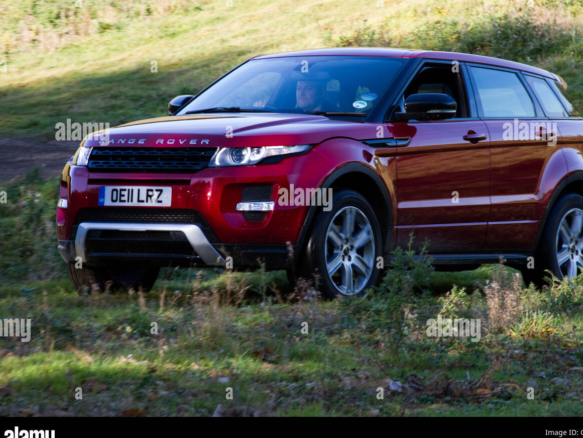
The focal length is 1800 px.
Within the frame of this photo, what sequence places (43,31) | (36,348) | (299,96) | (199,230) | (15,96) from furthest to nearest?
(43,31) → (15,96) → (299,96) → (199,230) → (36,348)

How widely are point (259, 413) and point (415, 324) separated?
10.8 ft

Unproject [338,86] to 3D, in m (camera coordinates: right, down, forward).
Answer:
(0.36, -1.00, 13.55)

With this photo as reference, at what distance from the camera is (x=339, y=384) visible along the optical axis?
29.1 ft

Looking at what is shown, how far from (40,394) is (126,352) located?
138cm

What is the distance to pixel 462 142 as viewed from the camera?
1378 cm

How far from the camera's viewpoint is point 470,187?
13.9 metres

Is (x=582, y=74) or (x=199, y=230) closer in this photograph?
(x=199, y=230)

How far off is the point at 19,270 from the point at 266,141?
5277 millimetres

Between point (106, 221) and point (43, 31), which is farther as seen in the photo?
point (43, 31)

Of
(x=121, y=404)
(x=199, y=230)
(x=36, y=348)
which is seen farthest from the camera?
(x=199, y=230)

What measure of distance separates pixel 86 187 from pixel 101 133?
67cm

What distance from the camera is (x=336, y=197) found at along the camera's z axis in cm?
1191

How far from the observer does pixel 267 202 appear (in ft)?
37.1

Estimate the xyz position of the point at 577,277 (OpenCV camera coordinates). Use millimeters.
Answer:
(2181, 445, 13694)

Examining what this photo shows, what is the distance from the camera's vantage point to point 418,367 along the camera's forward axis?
32.5ft

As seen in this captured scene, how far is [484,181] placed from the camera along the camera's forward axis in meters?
14.2

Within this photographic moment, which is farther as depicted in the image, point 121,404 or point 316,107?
point 316,107

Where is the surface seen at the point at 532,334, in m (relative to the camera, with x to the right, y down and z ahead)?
(1.53, 0.73, 11.39)

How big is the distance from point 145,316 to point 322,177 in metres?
1.55

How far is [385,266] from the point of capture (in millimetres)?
13003

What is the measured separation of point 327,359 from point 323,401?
130cm

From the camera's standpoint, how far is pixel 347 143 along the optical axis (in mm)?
12107
